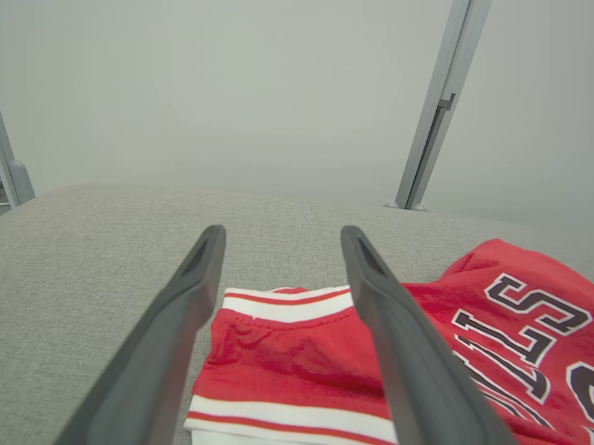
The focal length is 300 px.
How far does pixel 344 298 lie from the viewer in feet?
0.676

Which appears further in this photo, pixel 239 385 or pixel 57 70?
pixel 57 70

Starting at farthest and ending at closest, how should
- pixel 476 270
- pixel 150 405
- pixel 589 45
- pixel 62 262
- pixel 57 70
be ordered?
1. pixel 57 70
2. pixel 589 45
3. pixel 62 262
4. pixel 476 270
5. pixel 150 405

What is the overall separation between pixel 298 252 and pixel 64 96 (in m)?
0.699

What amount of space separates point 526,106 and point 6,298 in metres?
0.860

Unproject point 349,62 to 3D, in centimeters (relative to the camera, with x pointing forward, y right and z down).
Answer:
(59.1, 10.5, -31.8)

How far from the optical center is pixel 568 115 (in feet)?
2.028

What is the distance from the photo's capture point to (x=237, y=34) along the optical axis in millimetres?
575

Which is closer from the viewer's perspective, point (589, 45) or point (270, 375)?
point (270, 375)

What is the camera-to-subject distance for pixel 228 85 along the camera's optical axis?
62.3cm

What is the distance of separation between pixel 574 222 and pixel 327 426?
0.894m

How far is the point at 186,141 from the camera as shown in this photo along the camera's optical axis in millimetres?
689

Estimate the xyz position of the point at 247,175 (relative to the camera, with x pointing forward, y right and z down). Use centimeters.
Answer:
(72.4, -11.9, -11.2)

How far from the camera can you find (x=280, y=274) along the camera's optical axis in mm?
278

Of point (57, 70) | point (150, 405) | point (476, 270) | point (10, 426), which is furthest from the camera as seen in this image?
point (57, 70)

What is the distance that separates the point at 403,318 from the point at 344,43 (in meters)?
0.628

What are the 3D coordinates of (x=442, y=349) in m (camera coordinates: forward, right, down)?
(0.064, 0.031, 0.027)

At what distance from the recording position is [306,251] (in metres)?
0.312

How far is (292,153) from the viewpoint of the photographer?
0.690m

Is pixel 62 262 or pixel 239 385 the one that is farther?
pixel 62 262

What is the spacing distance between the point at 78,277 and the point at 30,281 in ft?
0.125

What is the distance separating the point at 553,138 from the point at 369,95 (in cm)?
41.6

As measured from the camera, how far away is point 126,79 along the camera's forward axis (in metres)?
0.625
